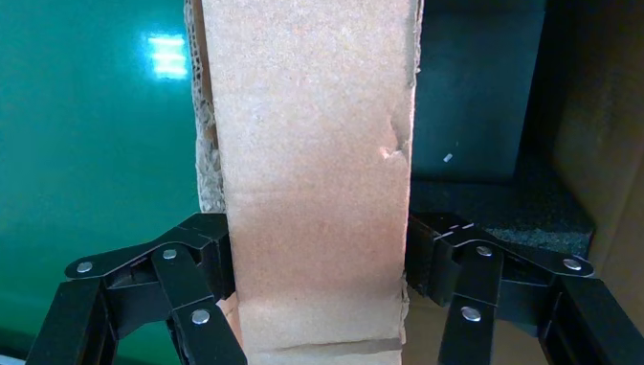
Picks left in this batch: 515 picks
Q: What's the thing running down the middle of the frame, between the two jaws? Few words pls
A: a piece of brown cardboard
Q: Find the distance between the spot at (398, 196) and the camera. Measure in centimeters.
A: Roughly 12.7 centimeters from the viewpoint.
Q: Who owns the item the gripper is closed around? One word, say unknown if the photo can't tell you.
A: Unknown
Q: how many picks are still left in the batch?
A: There are 515 picks left in the batch.
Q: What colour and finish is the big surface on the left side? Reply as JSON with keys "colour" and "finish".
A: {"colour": "green", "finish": "glossy"}
